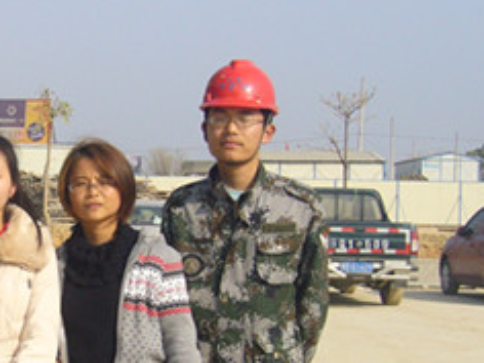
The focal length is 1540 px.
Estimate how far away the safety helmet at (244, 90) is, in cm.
428.0
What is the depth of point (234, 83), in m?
4.205
